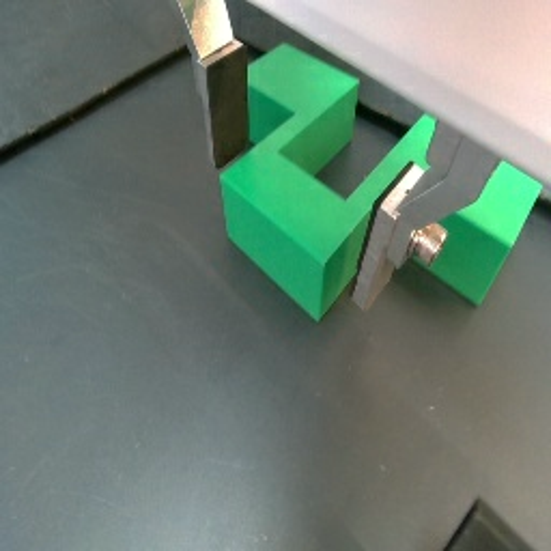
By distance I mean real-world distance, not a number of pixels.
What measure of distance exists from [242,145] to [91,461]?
4.75 inches

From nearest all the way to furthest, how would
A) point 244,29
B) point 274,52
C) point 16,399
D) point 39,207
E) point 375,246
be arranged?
1. point 375,246
2. point 16,399
3. point 39,207
4. point 274,52
5. point 244,29

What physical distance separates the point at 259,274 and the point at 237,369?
0.039 meters

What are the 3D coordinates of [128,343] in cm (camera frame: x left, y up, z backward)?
(6.2, -2.2, -14.8)

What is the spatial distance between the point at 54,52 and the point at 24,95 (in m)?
0.030

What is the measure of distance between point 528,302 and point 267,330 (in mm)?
121

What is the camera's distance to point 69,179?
20.5cm

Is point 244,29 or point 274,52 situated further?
point 244,29

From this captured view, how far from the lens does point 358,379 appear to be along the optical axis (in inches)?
5.42

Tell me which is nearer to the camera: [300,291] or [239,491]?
[239,491]

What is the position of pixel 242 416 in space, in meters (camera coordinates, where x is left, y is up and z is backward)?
(0.010, -0.040, -0.131)

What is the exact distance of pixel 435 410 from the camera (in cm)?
13.1

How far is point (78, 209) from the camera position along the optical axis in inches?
7.53

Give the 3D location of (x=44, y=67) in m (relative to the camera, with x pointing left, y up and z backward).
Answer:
(0.150, 0.105, -0.222)

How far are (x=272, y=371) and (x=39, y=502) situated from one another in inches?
3.55

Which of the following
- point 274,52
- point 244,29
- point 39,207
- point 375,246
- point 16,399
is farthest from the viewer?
point 244,29

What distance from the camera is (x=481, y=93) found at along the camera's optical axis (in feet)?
0.192

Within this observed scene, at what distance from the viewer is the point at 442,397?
133 mm

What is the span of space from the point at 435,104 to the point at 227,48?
106mm

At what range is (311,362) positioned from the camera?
0.142 m

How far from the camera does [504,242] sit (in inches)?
5.17

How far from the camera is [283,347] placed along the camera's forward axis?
0.146 metres

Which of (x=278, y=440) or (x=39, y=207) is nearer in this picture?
(x=278, y=440)
